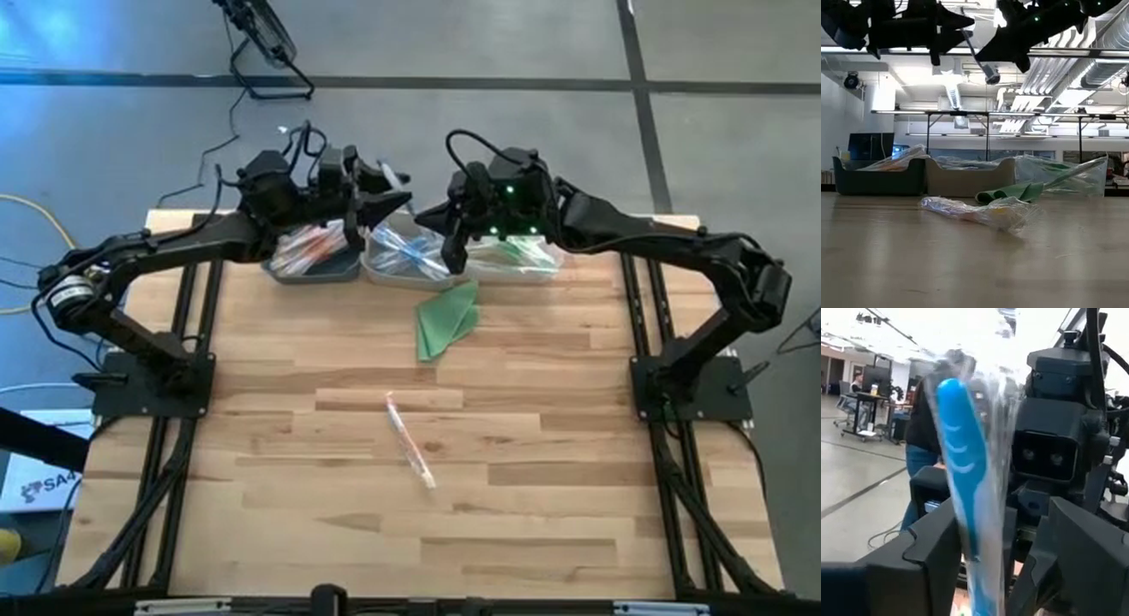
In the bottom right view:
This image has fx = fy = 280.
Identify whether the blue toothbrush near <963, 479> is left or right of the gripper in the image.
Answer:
left
